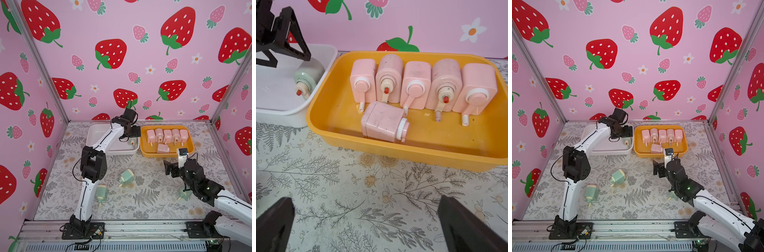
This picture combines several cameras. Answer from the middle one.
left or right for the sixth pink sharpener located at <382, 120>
right
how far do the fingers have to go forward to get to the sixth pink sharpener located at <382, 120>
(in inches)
6.2
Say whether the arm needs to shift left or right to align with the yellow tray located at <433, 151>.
right
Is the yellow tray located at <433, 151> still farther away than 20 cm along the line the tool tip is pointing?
no
